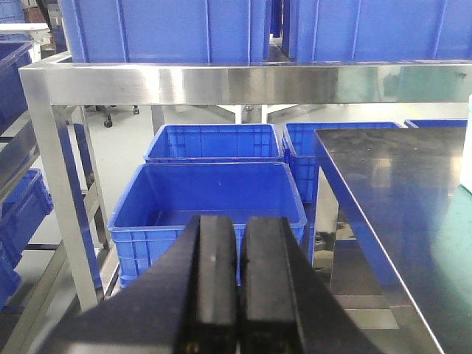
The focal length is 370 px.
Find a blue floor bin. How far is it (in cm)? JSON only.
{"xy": [164, 193], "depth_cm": 103.4}
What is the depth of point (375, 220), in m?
0.363
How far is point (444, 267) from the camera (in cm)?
30.2
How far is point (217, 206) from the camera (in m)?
1.065
